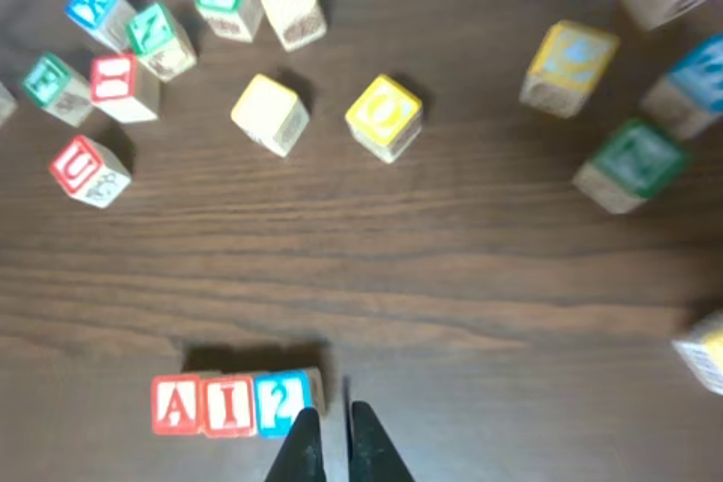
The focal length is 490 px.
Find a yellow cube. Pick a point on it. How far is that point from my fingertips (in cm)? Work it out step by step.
Where the fingertips would meet: pixel (319, 448), depth ≈ 9.5 cm
Yellow cube: pixel (383, 118), depth ≈ 25.9 cm
Forward = object depth − fingertip depth = 25.9 − 9.5 = 16.4 cm
Right of the fingertips ≈ 3.3 cm
Down from the fingertips ≈ -11.5 cm
Straight-line distance = √(forward² + right² + down²) = √(16.4² + 3.3² + (-11.5)²) = 20.3 cm
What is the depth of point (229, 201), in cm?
30.8
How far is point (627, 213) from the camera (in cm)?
25.3
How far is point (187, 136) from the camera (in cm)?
32.1
